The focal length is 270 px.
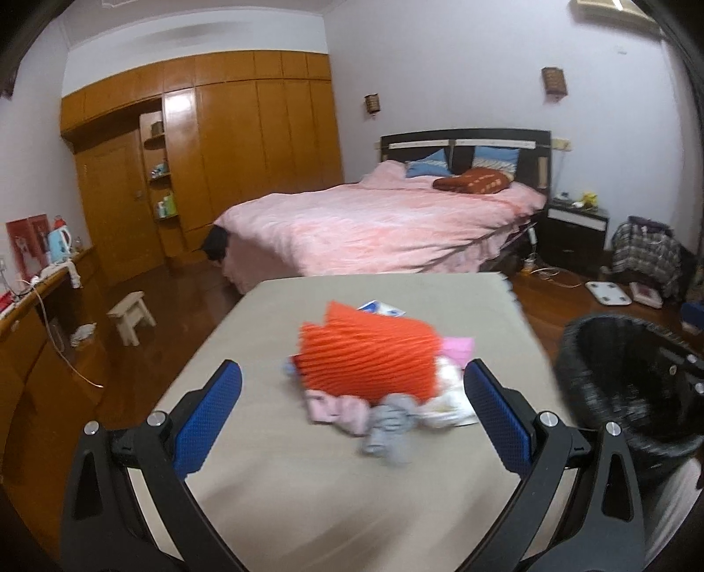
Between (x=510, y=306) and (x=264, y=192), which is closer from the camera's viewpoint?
(x=510, y=306)

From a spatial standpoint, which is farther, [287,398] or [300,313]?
[300,313]

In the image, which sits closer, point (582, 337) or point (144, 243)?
point (582, 337)

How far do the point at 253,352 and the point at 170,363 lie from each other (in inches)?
46.85

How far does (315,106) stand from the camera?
3.06 metres

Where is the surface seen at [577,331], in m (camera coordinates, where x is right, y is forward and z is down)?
(0.351, 0.313, 0.066)

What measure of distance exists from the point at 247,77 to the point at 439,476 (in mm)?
3726

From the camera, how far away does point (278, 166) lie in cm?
306.2

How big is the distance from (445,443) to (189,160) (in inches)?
127.23

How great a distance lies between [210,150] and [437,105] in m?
2.48

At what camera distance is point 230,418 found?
0.29m

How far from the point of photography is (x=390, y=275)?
604mm

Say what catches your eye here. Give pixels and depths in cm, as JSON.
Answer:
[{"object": "beige table", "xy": [282, 484], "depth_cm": 20.9}, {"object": "wooden wardrobe", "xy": [198, 150], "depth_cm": 235.4}, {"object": "pink cover", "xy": [387, 224], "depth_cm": 92.9}, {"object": "small stool", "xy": [129, 315], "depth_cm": 132.2}, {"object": "grey rag", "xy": [389, 423], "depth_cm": 23.6}]

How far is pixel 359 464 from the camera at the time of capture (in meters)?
0.23

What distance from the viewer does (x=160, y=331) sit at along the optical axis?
4.923 ft

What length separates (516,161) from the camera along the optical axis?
171.2cm

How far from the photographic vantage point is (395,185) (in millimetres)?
2179

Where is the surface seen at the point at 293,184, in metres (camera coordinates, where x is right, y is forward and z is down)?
(-0.781, 3.292, -1.358)
